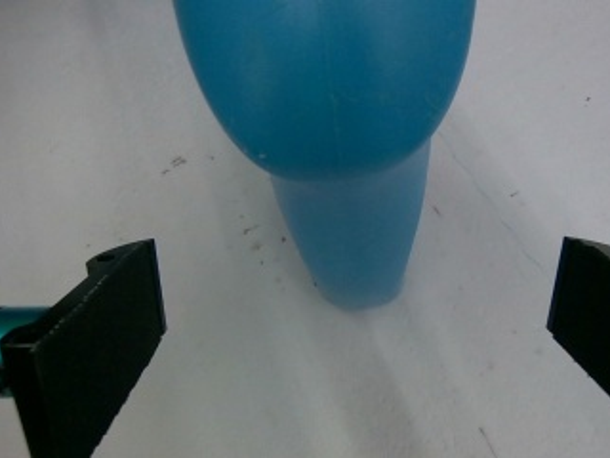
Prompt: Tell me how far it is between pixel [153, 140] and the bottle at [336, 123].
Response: 21.9 cm

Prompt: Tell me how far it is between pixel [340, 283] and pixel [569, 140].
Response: 15.3 cm

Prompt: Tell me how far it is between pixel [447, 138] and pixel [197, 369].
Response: 17.6 cm

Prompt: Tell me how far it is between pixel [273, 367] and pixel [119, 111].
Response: 19.0 cm

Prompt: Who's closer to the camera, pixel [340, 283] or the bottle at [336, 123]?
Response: The bottle at [336, 123]

